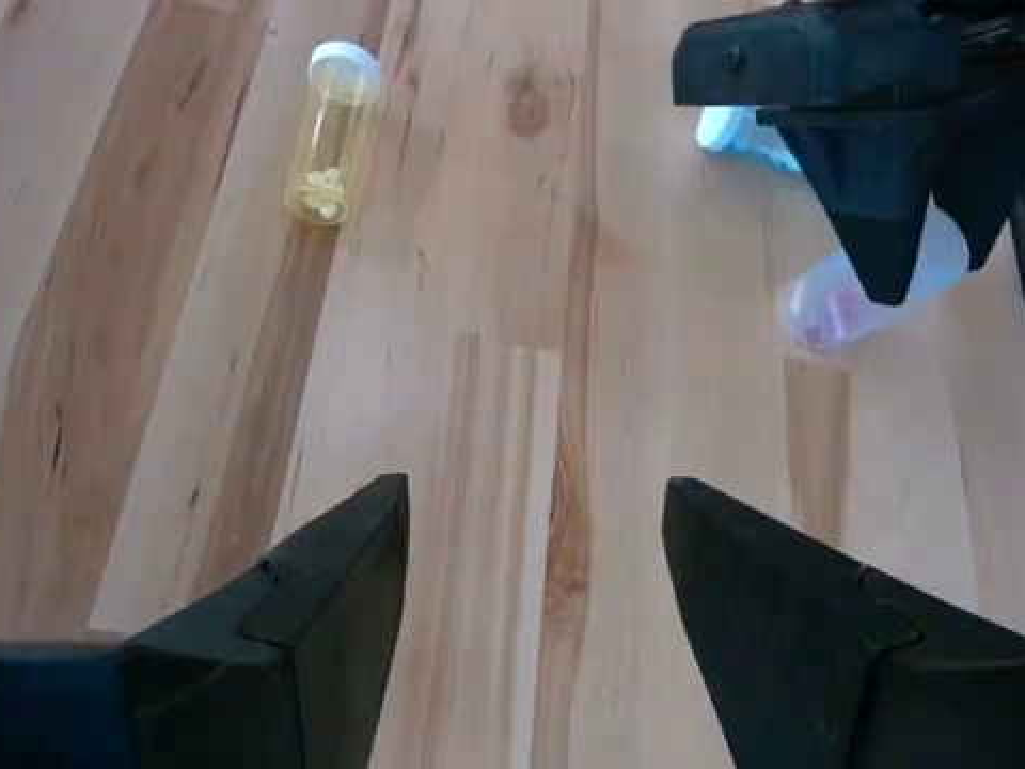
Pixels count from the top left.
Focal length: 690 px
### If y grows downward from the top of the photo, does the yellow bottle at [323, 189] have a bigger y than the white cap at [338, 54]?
yes

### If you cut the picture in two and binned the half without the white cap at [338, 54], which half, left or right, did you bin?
right

